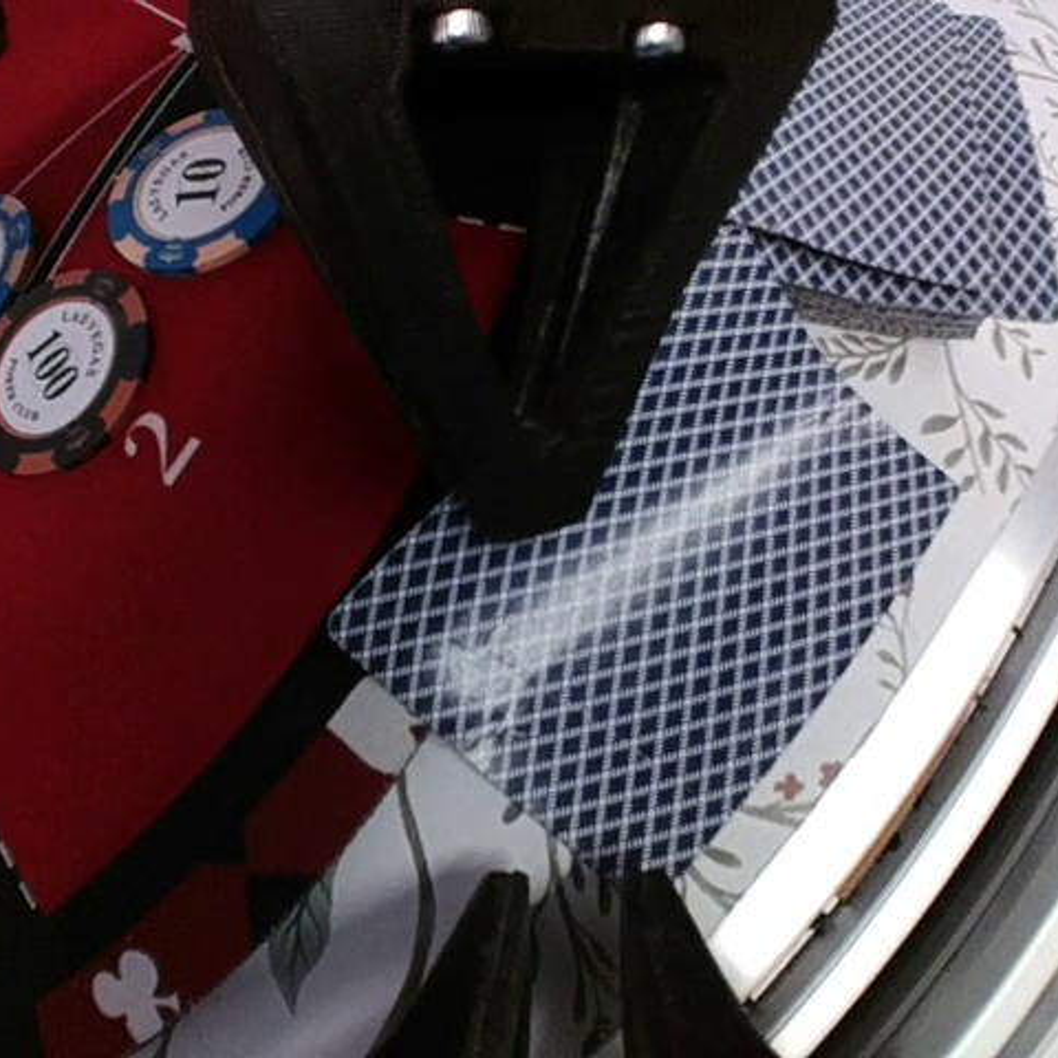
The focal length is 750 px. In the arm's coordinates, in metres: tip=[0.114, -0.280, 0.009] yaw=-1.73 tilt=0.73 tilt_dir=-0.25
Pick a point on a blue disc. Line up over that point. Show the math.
Blue disc: at (195, 203)
Where the gripper would land: (574, 897)
Gap right in the picture ~ -0.071 m
Gap up in the picture ~ 0.111 m
Picture right, in the arm's axes = (cos(yaw), sin(yaw)) = (cos(-1.73), sin(-1.73)) = (-0.159, -0.987)
Picture up, in the arm's axes = (-sin(yaw), cos(yaw)) = (0.987, -0.159)
Move = gap right * picture right + gap up * picture up = -0.071 * (-0.159, -0.987) + 0.111 * (0.987, -0.159) = (0.121, 0.052) m
New position = tip + move = (0.114, -0.280) + (0.121, 0.052) = (0.235, -0.228) m
Distance to move = sqrt(0.121**2 + 0.052**2) = 0.132 m
Lined up to begin with (within 0.02 m)? 0.132 >= 0.02, so no
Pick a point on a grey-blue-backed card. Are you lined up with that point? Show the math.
Grey-blue-backed card: at (627, 662)
Where the gripper would land: (574, 897)
Gap right in the picture ~ 0.007 m
Gap up in the picture ~ 0.033 m
Picture right, in the arm's axes = (cos(yaw), sin(yaw)) = (cos(-1.73), sin(-1.73)) = (-0.159, -0.987)
Picture up, in the arm's axes = (-sin(yaw), cos(yaw)) = (0.987, -0.159)
Move = gap right * picture right + gap up * picture up = 0.007 * (-0.159, -0.987) + 0.033 * (0.987, -0.159) = (0.031, -0.012) m
New position = tip + move = (0.114, -0.280) + (0.031, -0.012) = (0.145, -0.292) m
Distance to move = sqrt(0.031**2 + (-0.012)**2) = 0.033 m
Lined up (within 0.02 m)? 0.033 >= 0.02, so no
